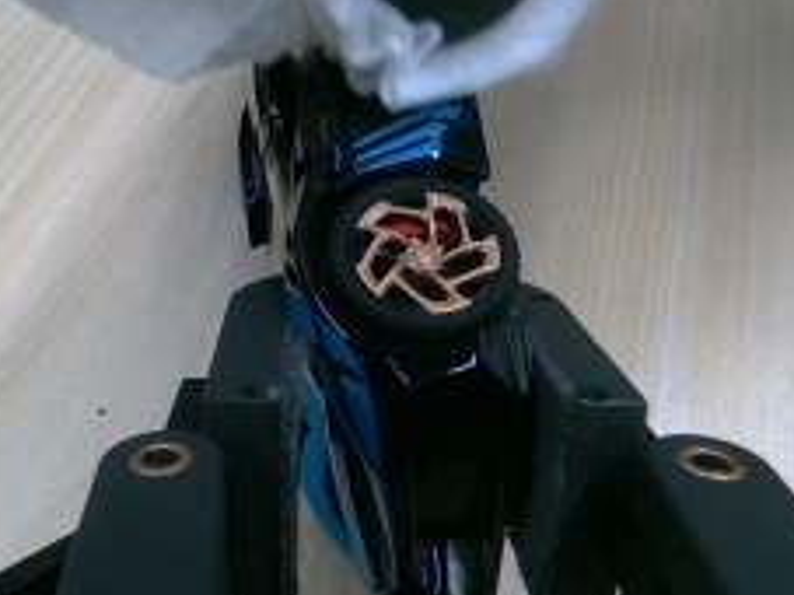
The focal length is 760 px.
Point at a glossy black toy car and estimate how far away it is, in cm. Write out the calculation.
Location: (386, 232)
Edge pixels: (308, 359), (513, 315)
Apparent size = √((513 - 308)² + (359 - 315)²) = 210 px
Real size ≈ 2.2 cm
Depth = focal length · real size / apparent size = 760 · 2.2 / 210 = 8.0 cm
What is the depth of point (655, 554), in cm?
6.5
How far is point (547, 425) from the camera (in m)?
0.076
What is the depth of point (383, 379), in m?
0.078
